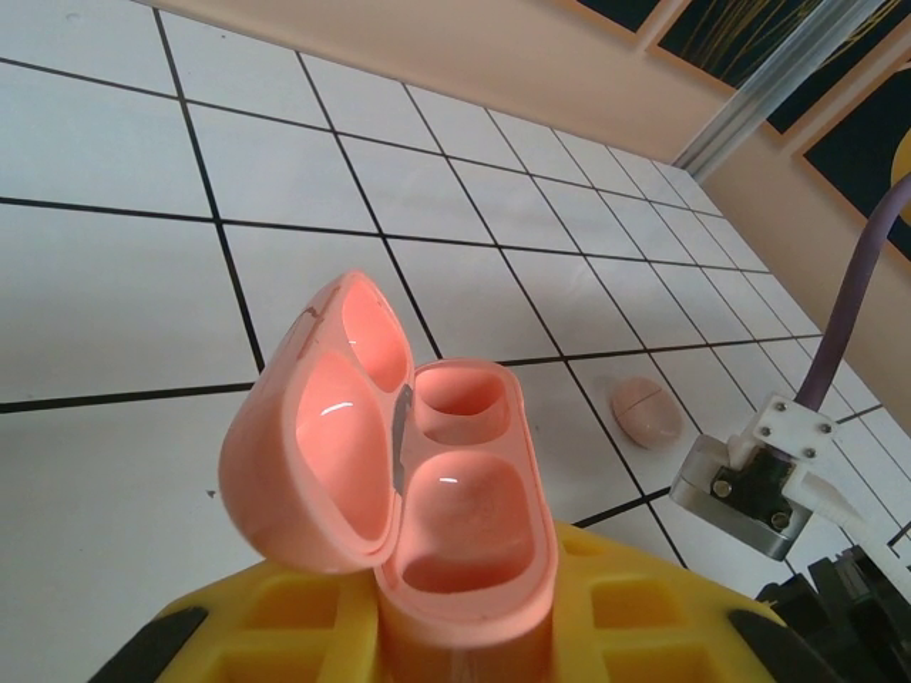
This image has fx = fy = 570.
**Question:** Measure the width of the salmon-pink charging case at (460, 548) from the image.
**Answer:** 4.1 centimeters.

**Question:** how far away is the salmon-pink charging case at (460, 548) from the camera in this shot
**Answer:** 7.2 centimeters.

